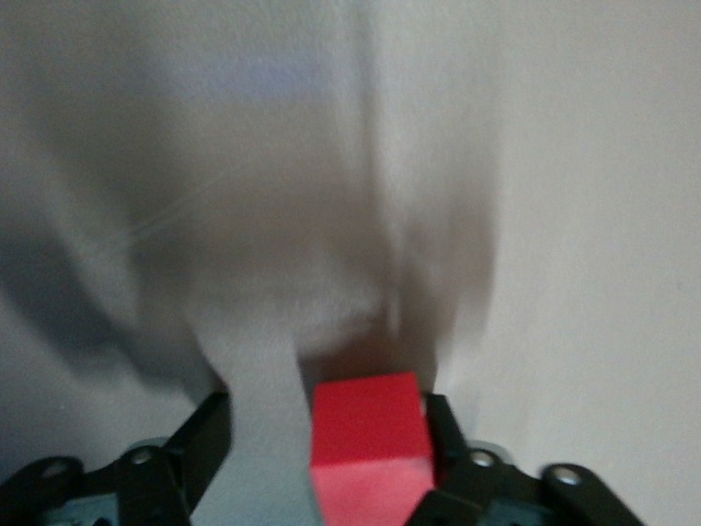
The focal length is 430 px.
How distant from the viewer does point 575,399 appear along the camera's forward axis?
0.532 ft

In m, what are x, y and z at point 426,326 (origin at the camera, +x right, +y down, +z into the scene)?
(0.025, 0.020, 0.143)

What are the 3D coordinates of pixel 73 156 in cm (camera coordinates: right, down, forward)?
(-7.5, -3.0, 11.3)

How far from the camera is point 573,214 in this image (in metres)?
0.129

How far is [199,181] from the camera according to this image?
0.118 metres

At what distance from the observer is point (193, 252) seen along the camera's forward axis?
0.127m

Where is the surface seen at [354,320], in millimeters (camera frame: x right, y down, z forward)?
(0, 17, 141)

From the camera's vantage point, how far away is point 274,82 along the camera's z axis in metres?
0.109

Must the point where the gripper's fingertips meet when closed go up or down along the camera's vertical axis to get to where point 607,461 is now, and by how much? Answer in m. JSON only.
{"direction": "down", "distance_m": 0.020}

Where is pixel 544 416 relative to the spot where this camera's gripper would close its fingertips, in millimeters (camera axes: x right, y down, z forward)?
(85, -4, 1)

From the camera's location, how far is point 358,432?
0.126 meters

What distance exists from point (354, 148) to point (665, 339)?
13.2 centimetres

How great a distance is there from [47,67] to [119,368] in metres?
0.092

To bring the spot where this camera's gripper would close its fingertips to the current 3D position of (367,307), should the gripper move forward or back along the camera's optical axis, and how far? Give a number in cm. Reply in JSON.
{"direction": "back", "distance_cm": 2.5}

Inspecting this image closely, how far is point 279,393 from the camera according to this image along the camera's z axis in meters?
0.152

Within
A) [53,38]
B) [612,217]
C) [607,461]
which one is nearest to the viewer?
[53,38]

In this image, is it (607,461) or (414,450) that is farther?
(607,461)

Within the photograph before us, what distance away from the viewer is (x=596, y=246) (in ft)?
0.441

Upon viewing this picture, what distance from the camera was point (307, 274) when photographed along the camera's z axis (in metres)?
0.133

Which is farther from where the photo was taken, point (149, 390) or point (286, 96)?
point (149, 390)

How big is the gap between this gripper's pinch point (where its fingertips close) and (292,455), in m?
0.017

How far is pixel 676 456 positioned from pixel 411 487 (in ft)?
0.446

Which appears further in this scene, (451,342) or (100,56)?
(451,342)

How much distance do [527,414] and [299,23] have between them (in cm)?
15.5

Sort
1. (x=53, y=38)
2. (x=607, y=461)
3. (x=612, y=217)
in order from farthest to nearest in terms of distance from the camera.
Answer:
(x=607, y=461), (x=612, y=217), (x=53, y=38)

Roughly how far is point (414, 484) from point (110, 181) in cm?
12.0

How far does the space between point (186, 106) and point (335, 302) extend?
0.232 feet
